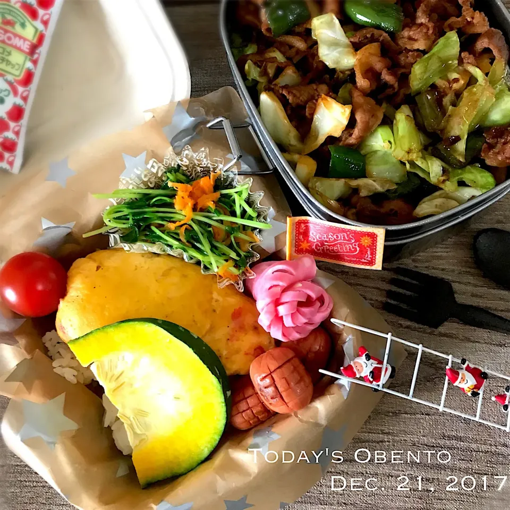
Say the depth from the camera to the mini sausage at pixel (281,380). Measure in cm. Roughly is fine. Close to 34 cm.
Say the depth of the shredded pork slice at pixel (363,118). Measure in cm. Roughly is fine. Close to 35 cm.
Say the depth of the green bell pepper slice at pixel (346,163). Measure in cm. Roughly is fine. Close to 36 cm.
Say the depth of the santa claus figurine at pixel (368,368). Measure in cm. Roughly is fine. Close to 32 cm.
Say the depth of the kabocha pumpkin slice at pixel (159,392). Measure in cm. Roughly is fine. Close to 35 cm.
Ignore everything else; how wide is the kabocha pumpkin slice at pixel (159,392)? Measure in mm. Looks like 53 mm.
